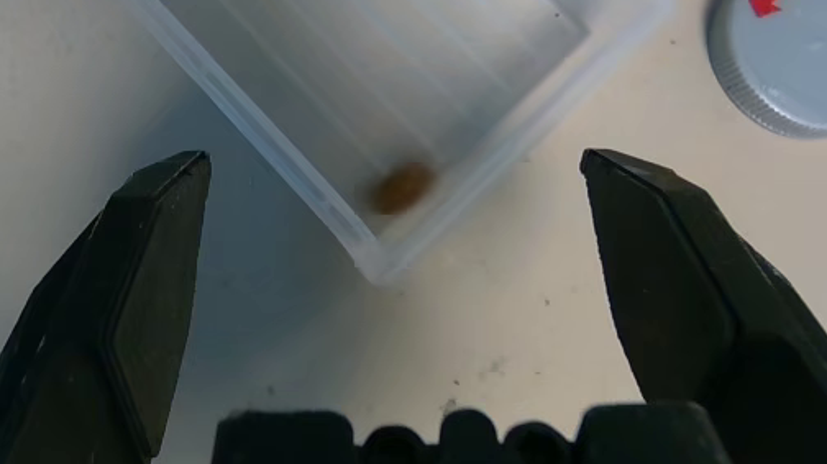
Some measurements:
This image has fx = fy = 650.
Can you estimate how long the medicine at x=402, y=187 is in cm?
1.9
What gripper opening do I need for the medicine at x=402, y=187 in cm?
1.0
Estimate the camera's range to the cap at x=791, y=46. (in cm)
17.1
